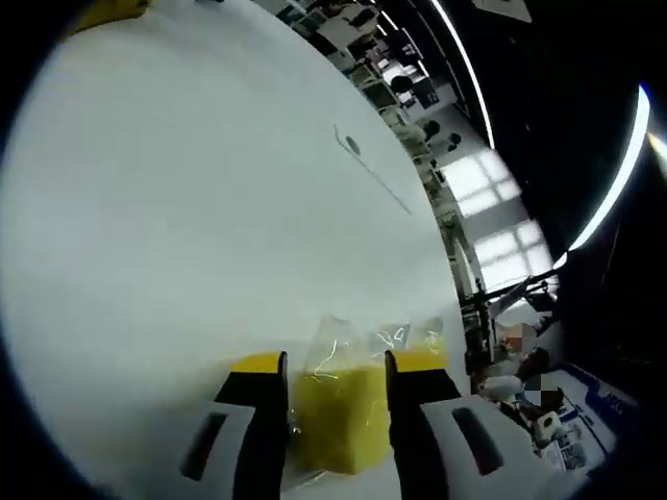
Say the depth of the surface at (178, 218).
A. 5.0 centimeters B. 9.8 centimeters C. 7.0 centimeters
B
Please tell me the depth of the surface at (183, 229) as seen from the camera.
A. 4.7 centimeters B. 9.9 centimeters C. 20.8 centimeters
B
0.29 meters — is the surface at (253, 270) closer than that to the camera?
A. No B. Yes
B
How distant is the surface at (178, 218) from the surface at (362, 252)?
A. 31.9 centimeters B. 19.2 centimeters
B
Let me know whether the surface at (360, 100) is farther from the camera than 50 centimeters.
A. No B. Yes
B
